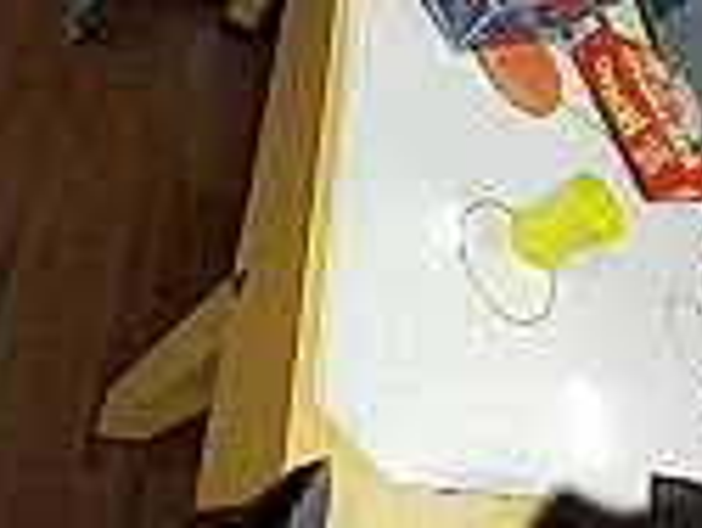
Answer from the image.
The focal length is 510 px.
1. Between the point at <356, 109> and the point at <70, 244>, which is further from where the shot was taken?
the point at <70, 244>
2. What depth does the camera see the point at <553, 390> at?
42.9 cm
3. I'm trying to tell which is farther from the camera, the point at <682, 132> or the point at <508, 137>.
the point at <682, 132>
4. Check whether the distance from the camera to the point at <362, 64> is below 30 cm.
nope
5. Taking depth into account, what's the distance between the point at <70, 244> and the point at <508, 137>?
86.7 cm
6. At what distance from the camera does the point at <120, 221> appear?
110.6 cm
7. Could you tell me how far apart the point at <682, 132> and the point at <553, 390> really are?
51.2 cm
